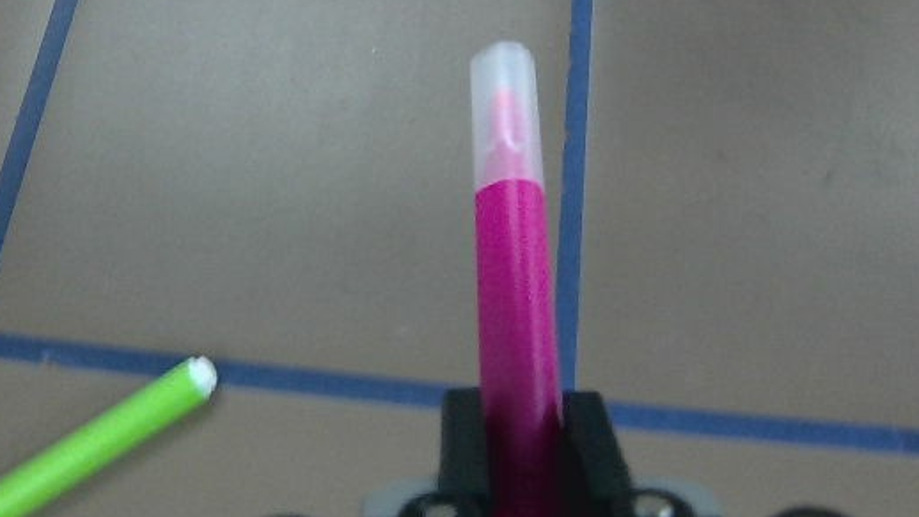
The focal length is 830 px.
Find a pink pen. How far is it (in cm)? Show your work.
Position in the image: (515, 286)
Opposite edges: (480, 312), (552, 307)
Size in the image = √((552 - 480)² + (312 - 307)²) = 72 px
True size ≈ 1.4 cm
Distance = focal length × true size / size in the image = 830 × 1.4 / 72 = 16.1 cm
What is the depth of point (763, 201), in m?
0.363
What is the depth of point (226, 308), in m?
0.336
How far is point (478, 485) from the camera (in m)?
0.123
